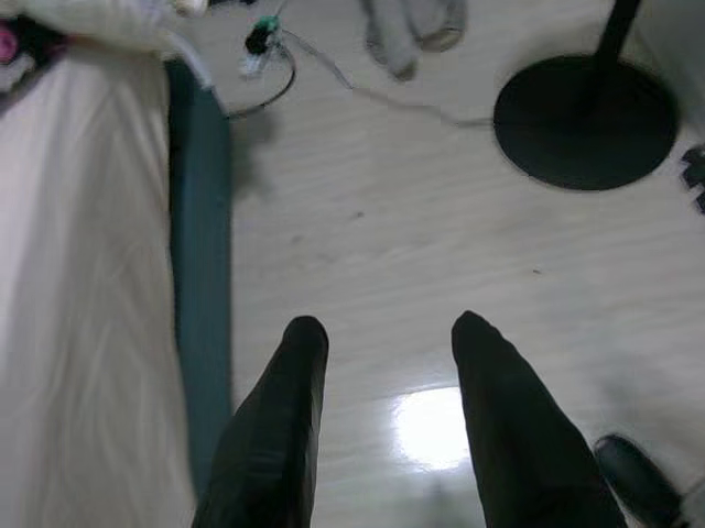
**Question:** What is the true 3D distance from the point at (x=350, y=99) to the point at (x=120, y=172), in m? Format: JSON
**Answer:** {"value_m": 0.592}

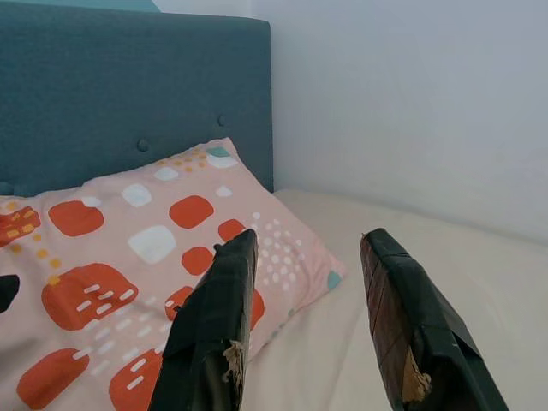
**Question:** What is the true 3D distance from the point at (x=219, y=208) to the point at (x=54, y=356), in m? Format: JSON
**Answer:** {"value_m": 0.275}

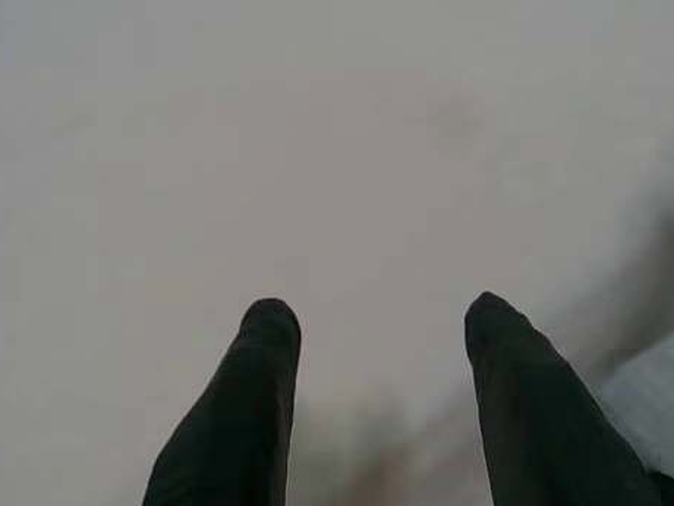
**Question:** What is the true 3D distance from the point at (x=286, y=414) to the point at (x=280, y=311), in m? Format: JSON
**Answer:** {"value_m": 0.025}

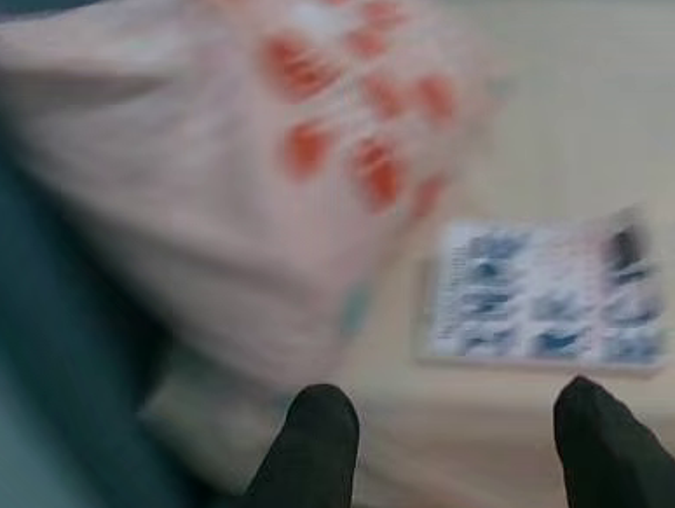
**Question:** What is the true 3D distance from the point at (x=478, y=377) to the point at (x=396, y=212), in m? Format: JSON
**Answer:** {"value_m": 0.171}

